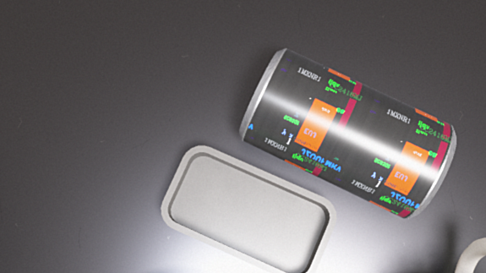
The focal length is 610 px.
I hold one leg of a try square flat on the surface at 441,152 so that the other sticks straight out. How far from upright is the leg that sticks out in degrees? 11
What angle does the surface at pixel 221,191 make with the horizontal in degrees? 0
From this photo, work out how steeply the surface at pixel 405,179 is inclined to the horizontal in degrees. 30
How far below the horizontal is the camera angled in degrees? 80
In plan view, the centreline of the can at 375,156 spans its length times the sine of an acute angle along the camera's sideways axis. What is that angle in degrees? 69
